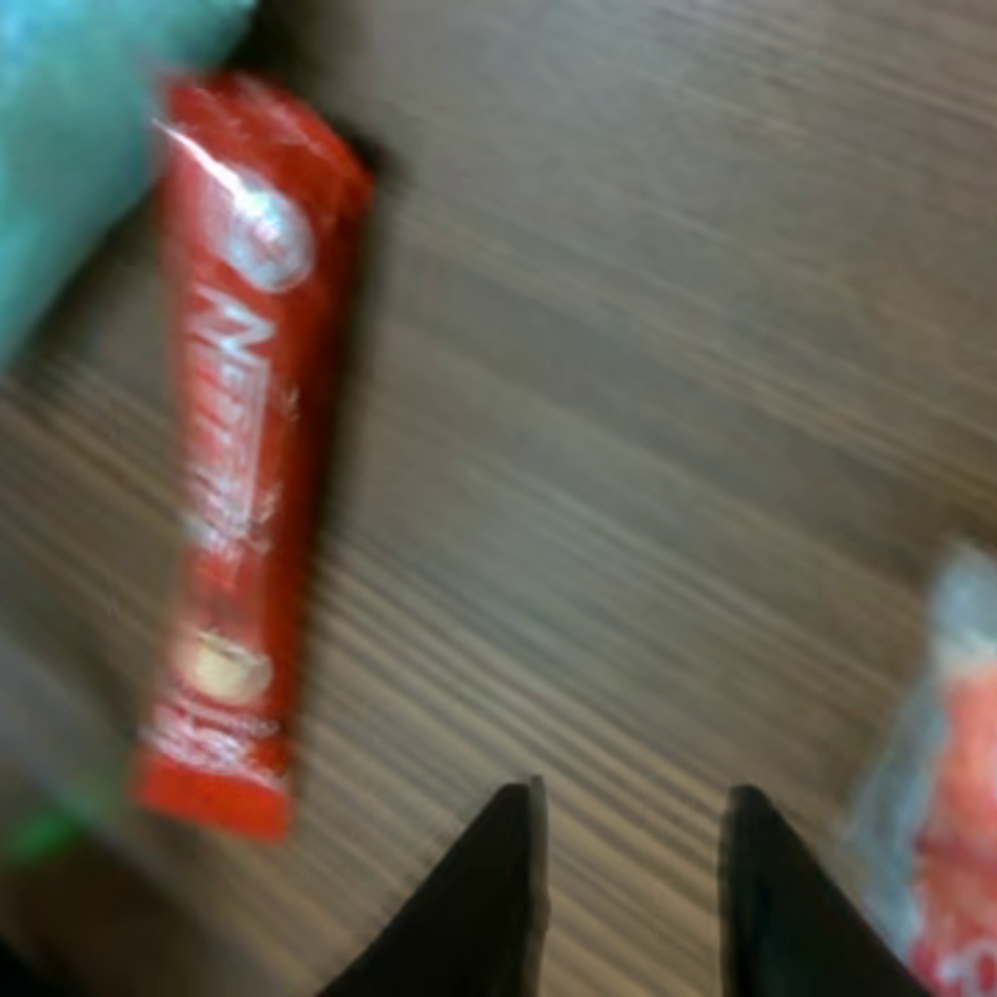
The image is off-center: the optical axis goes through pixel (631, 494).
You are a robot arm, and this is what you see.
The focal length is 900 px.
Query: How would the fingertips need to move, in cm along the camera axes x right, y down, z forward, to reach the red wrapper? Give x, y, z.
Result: (-5.4, -8.2, 3.8)
